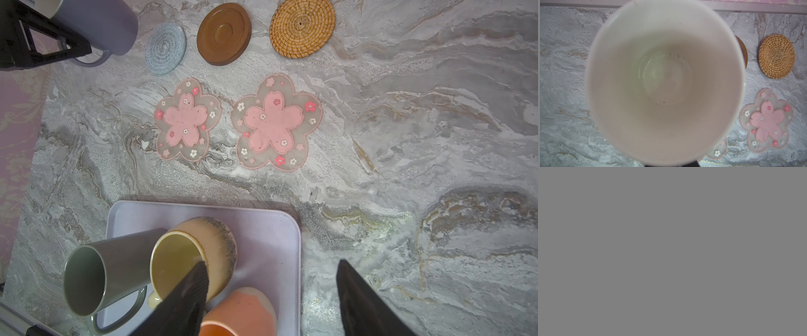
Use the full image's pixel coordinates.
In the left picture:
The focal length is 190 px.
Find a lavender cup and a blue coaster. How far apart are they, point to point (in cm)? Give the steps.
Lavender cup: pixel (101, 26), depth ~ 26.5 cm
Blue coaster: pixel (165, 47), depth ~ 39.2 cm
Offset across the image ~ 4.8 cm
Depth offset = 39.2 - 26.5 = 12.7 cm
Straight-line distance = sqrt(offset across the image**2 + depth offset**2) = sqrt(4.8**2 + 12.7**2) = 13.6 cm
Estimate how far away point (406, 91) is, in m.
0.259
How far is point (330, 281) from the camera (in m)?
0.260
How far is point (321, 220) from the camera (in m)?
0.272
